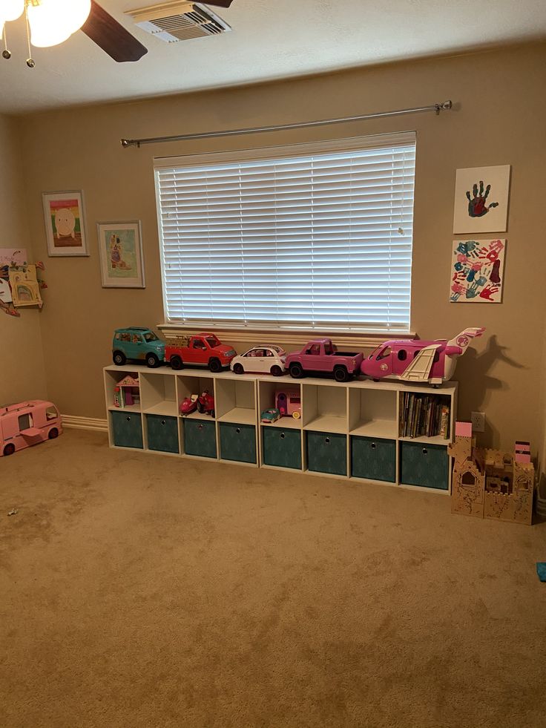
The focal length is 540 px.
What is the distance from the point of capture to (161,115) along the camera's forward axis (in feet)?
12.0

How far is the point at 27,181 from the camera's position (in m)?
4.14

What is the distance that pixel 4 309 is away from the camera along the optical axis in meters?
4.05

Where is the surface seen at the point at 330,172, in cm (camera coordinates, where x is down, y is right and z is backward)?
(-118, 36, -335)

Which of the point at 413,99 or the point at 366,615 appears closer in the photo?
the point at 366,615

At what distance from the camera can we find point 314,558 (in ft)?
8.11

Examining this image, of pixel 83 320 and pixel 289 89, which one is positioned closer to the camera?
pixel 289 89

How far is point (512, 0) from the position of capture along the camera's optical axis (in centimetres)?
226

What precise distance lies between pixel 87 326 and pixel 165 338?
774 mm

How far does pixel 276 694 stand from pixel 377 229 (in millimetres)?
2532

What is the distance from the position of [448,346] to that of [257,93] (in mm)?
1963

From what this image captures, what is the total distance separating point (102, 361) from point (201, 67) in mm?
2215

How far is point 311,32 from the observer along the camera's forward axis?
2582mm

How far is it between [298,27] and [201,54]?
1.96 feet

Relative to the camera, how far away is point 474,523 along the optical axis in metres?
2.74

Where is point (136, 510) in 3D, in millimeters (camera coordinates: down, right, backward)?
(808, -749, -2977)

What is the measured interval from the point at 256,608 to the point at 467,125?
2689 mm

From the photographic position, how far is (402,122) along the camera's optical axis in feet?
10.2

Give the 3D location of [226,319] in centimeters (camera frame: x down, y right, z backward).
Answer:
(-31, -33, -381)

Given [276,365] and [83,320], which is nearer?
[276,365]

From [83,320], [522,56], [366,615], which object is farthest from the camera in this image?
[83,320]

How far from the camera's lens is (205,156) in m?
3.60

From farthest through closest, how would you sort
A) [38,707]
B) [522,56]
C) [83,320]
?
[83,320] → [522,56] → [38,707]
